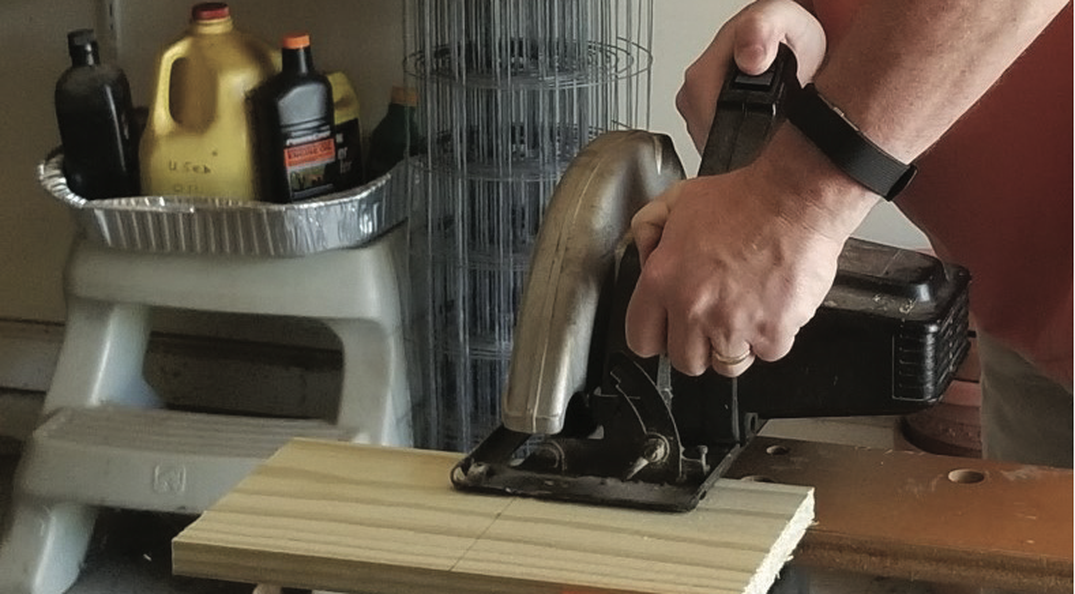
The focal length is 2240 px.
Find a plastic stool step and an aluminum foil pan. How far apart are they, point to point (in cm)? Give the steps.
Plastic stool step: at (153, 455), depth ≈ 241.6 cm
Aluminum foil pan: at (236, 220), depth ≈ 236.9 cm
Gap in the image plane ≈ 27.1 cm
Depth gap = 241.6 − 236.9 = 4.7 cm
Total distance = √(gap in the image plane² + depth gap²) = √(27.1² + 4.7²) = 27.5 cm
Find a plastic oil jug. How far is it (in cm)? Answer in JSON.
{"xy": [346, 132], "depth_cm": 246.2}
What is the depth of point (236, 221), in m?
2.371
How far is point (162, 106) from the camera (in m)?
2.428
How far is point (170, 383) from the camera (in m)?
2.832
